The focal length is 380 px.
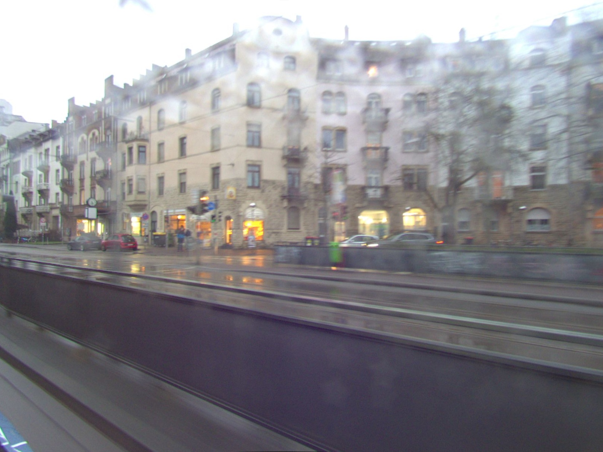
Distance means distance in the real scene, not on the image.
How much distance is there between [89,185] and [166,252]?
90.0 feet

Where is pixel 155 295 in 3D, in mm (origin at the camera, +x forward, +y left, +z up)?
(38646, 15275, -7086)

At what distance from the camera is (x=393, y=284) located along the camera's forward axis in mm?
10141

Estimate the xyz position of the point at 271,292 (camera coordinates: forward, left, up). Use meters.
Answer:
(32.42, 2.58, -5.56)

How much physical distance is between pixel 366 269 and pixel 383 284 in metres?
2.45

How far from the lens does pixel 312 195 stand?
1330 inches

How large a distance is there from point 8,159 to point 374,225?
72.4 metres

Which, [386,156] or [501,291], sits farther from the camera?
[386,156]

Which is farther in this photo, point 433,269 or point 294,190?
point 294,190

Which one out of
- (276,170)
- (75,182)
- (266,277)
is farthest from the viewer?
(75,182)

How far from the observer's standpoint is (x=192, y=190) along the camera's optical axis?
3524 cm

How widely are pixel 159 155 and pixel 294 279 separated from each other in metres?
32.4

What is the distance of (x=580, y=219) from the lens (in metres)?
32.2

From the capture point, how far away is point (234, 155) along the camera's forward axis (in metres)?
31.7

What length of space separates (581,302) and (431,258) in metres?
4.11

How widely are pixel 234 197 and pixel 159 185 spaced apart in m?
12.4

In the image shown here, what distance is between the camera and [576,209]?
106 feet

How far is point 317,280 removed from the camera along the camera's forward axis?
11.4m

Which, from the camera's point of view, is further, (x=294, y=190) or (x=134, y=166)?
(x=134, y=166)

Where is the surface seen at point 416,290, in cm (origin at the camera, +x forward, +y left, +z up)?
(961, -289, -158)

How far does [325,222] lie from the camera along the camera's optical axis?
100 ft

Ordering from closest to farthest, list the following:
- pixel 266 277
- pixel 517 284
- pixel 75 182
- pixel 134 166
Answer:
1. pixel 517 284
2. pixel 266 277
3. pixel 134 166
4. pixel 75 182

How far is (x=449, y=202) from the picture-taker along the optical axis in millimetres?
31033
